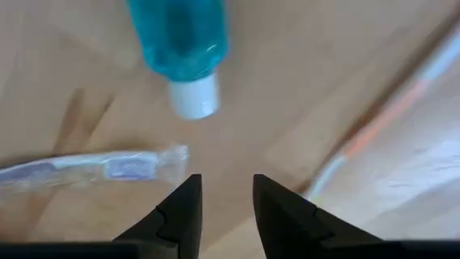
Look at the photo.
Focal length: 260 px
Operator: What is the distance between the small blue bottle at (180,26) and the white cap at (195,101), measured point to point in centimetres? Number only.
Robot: 3
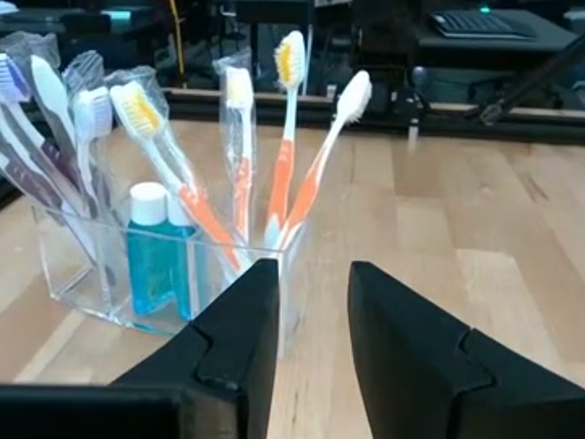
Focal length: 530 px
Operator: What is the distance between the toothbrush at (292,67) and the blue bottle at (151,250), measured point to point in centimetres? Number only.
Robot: 14
